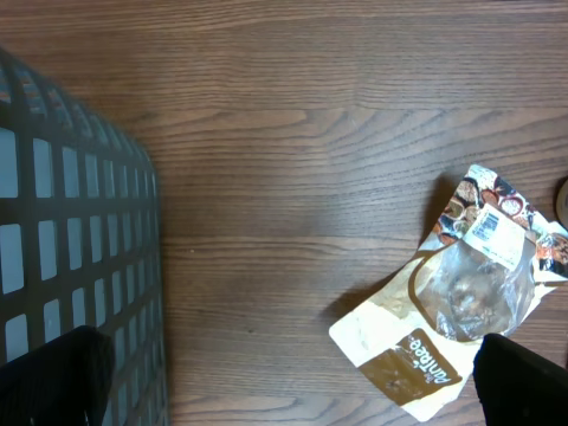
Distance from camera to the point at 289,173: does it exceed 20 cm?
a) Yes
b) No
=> a
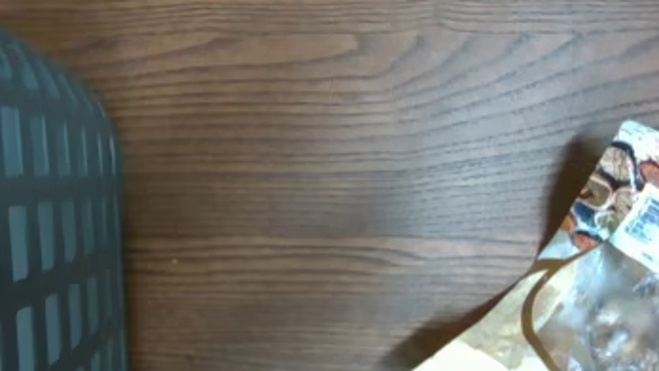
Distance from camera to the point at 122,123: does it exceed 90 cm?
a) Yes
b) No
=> b
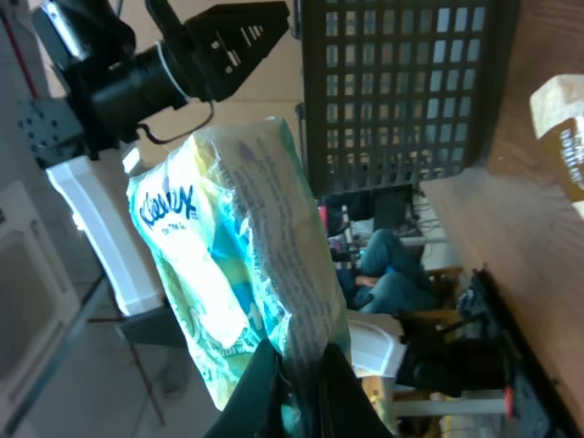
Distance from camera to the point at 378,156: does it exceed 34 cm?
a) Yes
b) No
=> a
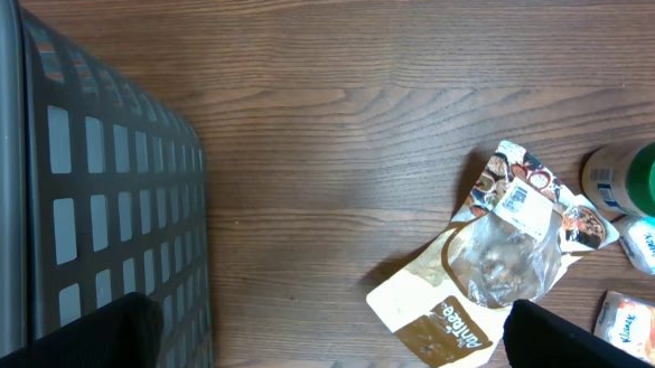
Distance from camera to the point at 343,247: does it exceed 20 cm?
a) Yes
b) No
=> a
